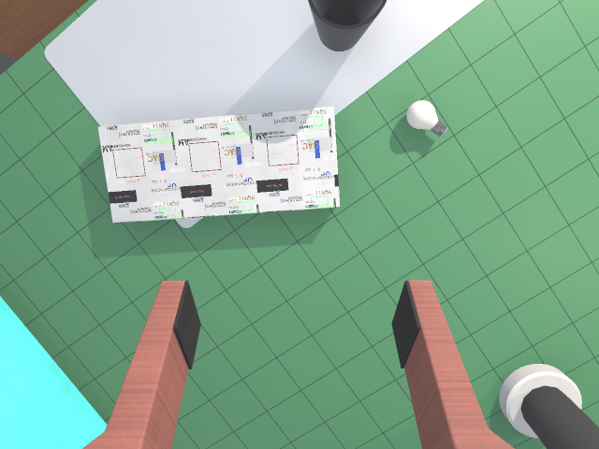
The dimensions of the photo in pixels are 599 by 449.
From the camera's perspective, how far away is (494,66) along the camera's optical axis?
0.425m

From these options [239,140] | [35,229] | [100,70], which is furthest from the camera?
[35,229]

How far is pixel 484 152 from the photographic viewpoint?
440 mm

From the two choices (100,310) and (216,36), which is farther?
(100,310)

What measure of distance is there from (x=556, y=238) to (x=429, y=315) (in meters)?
0.440

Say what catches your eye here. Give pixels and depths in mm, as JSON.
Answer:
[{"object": "cup", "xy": [343, 16], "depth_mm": 418}, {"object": "bulb", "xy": [425, 118], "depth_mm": 409}, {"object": "box", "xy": [221, 165], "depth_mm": 419}]

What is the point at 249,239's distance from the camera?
46.9 cm

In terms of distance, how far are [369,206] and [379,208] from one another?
12 millimetres

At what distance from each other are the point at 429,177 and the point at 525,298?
19.2cm

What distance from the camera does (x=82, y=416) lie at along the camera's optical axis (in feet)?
1.622

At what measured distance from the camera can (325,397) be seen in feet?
1.634

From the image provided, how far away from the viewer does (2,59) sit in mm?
1281

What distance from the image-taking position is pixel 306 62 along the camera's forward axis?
432 mm

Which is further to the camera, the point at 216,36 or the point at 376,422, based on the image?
the point at 376,422

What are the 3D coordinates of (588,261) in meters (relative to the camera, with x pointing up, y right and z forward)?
(-0.044, 0.343, 0.455)

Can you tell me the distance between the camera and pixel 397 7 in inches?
16.47

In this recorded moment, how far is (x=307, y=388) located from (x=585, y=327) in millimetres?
351

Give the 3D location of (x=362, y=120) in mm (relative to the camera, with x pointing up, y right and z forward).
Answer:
(120, 72, 440)
